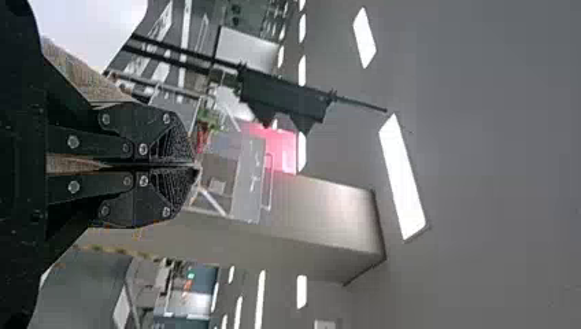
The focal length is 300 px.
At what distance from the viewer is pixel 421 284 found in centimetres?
218.7

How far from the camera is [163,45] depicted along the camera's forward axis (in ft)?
6.974

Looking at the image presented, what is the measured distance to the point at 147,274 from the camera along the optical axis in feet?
22.268

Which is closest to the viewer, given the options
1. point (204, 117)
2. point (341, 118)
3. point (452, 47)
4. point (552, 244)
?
point (552, 244)

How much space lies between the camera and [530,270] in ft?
4.996

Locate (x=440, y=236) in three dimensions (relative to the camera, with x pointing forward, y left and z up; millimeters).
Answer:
(2133, -1049, -528)

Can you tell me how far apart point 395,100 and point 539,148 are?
1.650 metres

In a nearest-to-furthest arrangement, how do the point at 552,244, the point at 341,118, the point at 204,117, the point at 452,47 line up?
the point at 552,244 < the point at 204,117 < the point at 452,47 < the point at 341,118

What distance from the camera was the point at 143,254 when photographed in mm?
2641

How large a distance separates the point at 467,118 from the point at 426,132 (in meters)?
0.412

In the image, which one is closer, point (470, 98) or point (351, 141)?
point (470, 98)

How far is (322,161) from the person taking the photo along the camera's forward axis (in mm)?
4687

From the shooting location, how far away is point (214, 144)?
8.644 feet

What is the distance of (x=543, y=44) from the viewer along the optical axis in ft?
5.802

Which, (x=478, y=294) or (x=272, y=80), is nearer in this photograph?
(x=478, y=294)

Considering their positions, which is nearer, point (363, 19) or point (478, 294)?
point (478, 294)

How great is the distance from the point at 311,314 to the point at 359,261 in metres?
1.538

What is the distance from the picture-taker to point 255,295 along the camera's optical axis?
675.3cm

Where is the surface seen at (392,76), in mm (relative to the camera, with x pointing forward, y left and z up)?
(3339, -1098, 982)

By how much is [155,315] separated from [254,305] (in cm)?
720.9

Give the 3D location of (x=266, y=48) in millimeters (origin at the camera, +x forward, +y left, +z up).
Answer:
(11389, 1094, 4397)

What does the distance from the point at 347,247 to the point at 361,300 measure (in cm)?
71.0

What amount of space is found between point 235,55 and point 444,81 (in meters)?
9.824
